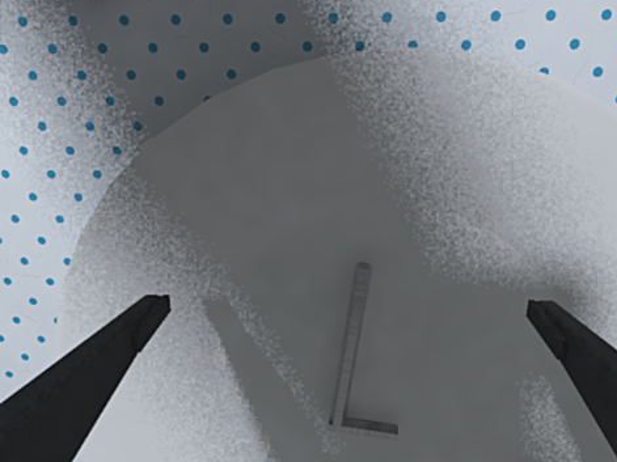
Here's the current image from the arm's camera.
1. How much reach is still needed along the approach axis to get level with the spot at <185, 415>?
2.4 centimeters
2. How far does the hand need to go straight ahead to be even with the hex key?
2.3 centimeters
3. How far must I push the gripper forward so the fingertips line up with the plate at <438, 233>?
2.9 centimeters
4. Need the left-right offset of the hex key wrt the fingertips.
0.1 centimeters to the right
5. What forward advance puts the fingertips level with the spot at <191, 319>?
2.6 centimeters
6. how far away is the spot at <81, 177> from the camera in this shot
16.5 centimeters
